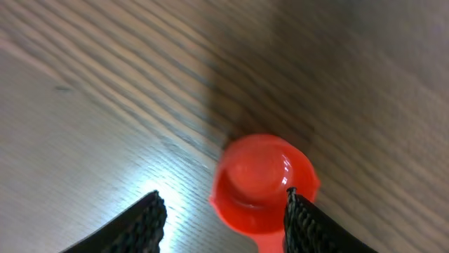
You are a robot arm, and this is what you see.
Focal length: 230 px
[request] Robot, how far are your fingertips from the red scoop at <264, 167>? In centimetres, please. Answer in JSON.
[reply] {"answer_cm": 7.0}
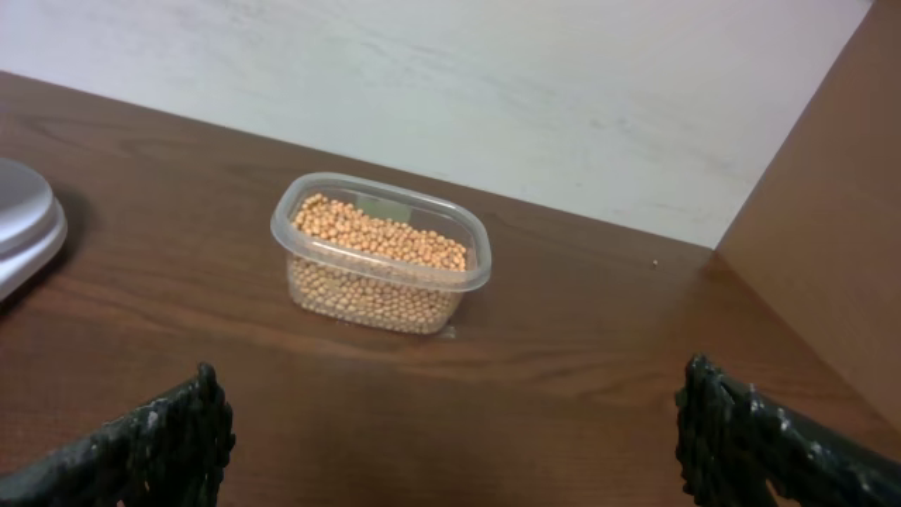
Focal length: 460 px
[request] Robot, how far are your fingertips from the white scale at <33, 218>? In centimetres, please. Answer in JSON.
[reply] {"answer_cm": 33.3}
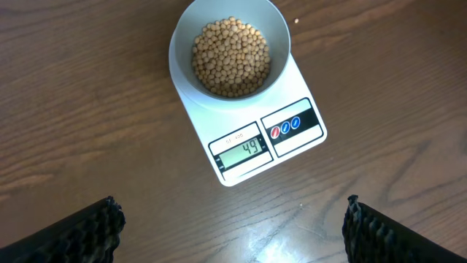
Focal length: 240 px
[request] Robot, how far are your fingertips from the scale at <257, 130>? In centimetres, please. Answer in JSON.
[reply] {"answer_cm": 20.8}
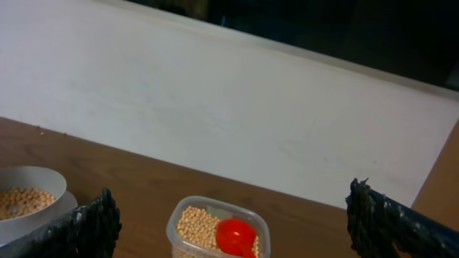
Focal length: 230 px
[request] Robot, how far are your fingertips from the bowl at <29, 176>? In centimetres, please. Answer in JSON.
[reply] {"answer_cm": 40.7}
